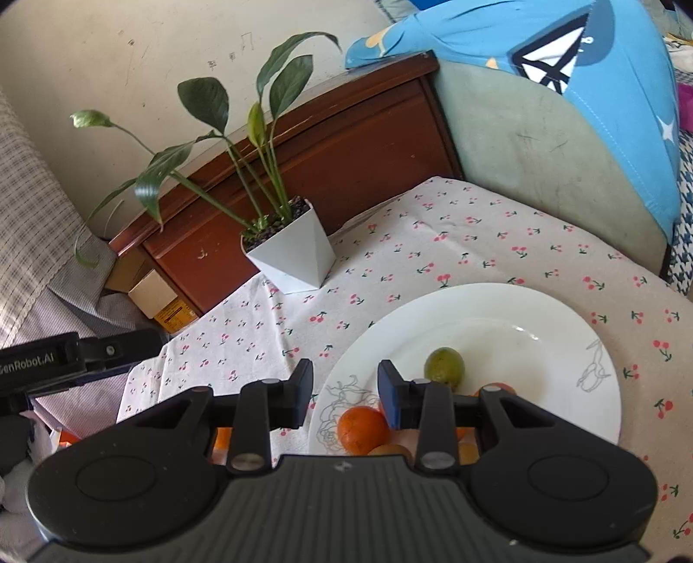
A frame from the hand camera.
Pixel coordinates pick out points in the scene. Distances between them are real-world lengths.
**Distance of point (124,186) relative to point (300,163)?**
~8.5 inches

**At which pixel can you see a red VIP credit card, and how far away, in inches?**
not visible

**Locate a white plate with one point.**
(542,312)

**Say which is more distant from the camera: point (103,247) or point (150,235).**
point (103,247)

